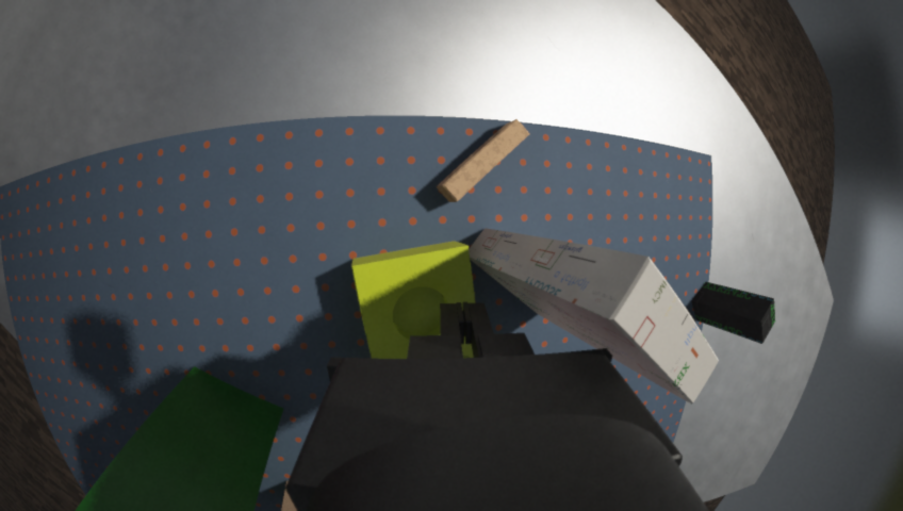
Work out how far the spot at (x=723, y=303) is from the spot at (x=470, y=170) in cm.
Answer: 25
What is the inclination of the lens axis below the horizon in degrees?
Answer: 73
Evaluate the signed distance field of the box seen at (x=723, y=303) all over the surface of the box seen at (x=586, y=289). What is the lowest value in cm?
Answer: 16
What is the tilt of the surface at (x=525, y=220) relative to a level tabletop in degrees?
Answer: 0
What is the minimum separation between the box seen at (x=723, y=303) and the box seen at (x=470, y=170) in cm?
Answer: 23
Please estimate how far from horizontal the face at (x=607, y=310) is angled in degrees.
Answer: 90
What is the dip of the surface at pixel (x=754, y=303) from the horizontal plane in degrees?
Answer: 90
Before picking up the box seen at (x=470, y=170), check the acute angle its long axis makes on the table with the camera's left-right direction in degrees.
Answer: 43
